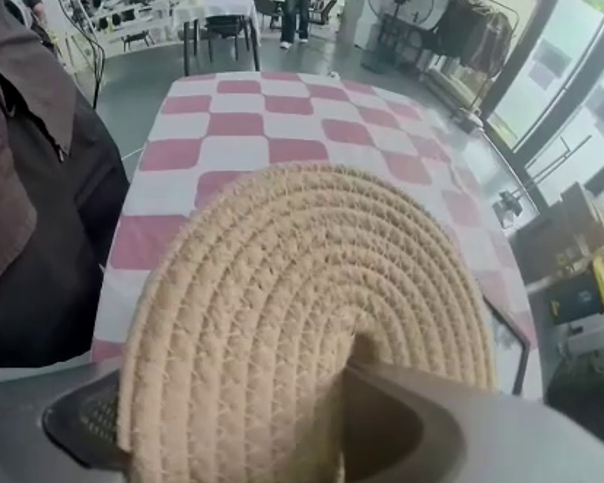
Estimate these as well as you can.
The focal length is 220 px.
pixel (153,199) camera depth	21 centimetres.
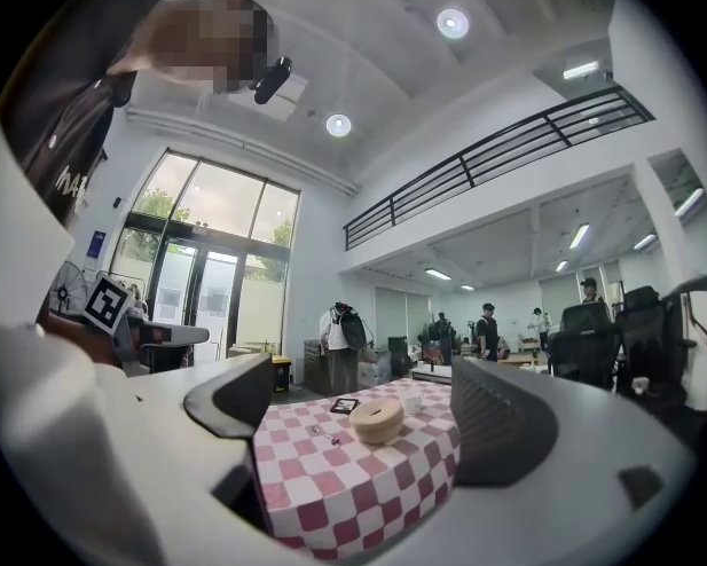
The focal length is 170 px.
the box near (379,421) camera depth	48 centimetres.
